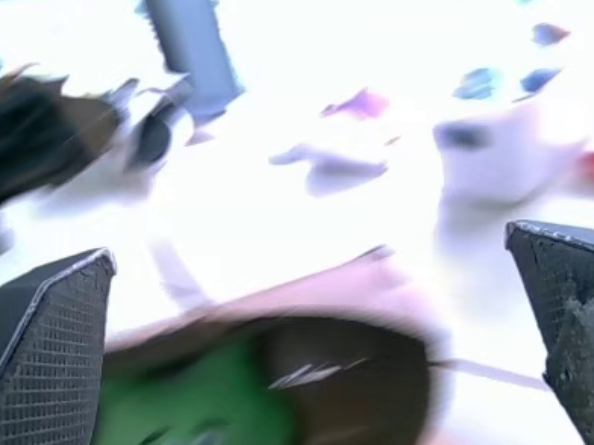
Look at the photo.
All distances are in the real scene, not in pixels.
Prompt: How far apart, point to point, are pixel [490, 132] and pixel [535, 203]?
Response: 6.8 cm.

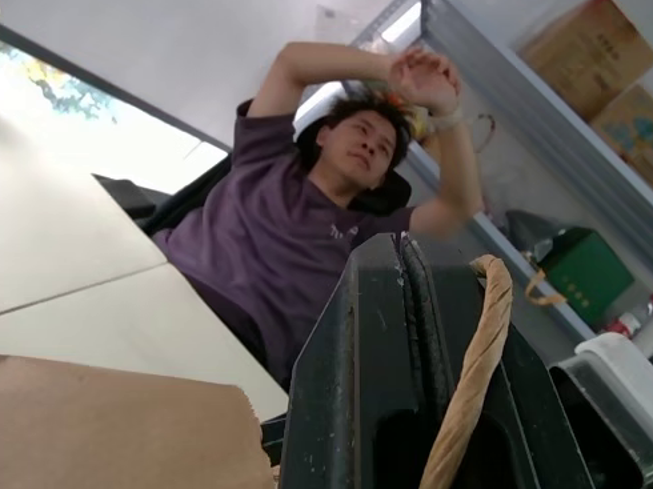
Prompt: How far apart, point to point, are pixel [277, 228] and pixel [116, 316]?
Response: 50.0 cm.

